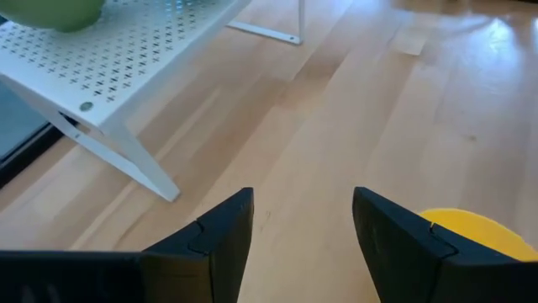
The horizontal offset in the image from the tool tip to the white perforated rack at column 126, row 58 is thirteen centimetres to the left.
In the wrist camera image, the vertical offset of the white perforated rack at column 126, row 58 from the gripper's pointing line is five centimetres up.
In the gripper's forward direction, the gap from the tips to the white perforated rack at column 126, row 58 measures fourteen centimetres.
